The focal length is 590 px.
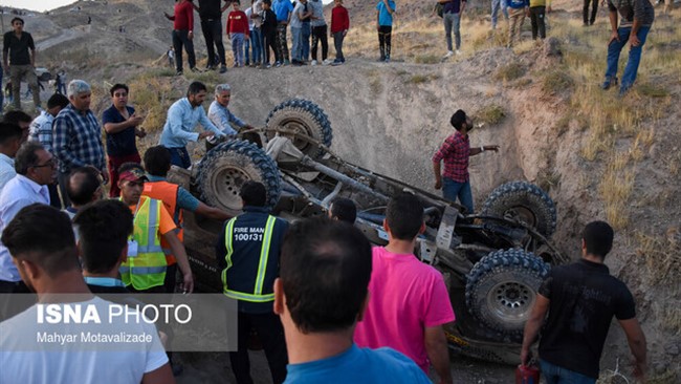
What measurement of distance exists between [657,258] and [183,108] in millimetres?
6185

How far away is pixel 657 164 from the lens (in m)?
8.58

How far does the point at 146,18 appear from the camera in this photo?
51.8 meters

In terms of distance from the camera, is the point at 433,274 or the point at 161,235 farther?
the point at 161,235

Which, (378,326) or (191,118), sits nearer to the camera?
(378,326)

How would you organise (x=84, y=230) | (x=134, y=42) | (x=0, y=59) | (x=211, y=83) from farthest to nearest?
(x=134, y=42) > (x=0, y=59) > (x=211, y=83) > (x=84, y=230)

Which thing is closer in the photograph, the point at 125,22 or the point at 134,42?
the point at 134,42

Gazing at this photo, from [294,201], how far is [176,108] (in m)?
2.07

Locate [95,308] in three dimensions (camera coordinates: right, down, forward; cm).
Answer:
(-105, 50, 253)

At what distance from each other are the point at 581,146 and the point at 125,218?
26.8 feet

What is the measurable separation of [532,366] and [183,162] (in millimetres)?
5064

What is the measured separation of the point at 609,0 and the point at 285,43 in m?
7.76

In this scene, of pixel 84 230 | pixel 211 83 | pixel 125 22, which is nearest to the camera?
pixel 84 230

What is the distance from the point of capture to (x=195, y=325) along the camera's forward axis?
631 cm

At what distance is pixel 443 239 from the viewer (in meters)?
6.68

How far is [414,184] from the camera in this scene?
11.7 m

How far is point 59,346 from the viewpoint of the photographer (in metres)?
2.42

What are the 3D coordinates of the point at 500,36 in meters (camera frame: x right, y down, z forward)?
(4.23, -4.12, 15.57)

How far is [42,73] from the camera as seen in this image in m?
22.1

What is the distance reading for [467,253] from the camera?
7.16 metres

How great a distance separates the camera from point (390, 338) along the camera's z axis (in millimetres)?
3385

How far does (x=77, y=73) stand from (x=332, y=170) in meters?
20.6

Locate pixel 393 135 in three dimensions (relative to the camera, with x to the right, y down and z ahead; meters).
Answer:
(1.14, -1.21, 12.66)
